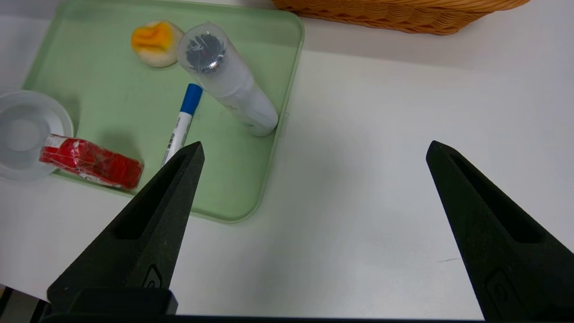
How far does the camera sit from the green tray? In centimeters, please. Leave out the unit.
38.9
width of the white bottle? In centimeters, please. Leave out the unit.
3.6
what is distance between the green tray seen at <120, 97> and the white bottle seen at <210, 58>
In centimeters, please. Leave out the unit.
25.9
